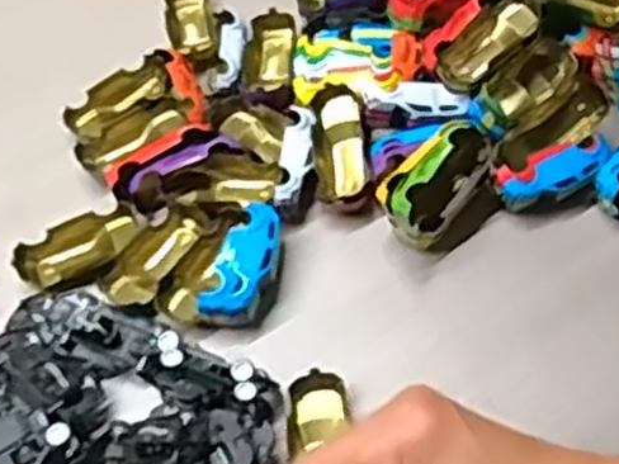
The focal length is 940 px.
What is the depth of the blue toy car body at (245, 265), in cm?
47.0
